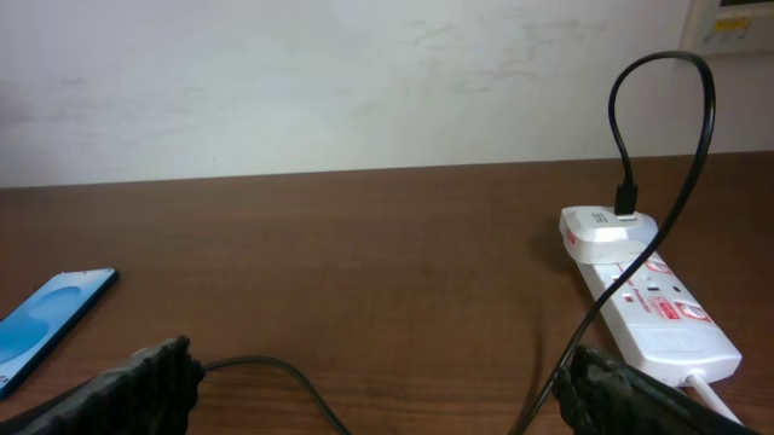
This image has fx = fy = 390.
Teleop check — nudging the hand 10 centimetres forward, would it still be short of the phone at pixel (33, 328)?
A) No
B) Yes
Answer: B
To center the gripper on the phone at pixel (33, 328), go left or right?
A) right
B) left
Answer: B
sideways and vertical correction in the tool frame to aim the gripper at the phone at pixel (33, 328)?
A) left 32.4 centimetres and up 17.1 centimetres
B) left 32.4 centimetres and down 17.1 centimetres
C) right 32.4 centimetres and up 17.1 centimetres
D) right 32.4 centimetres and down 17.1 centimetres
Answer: B
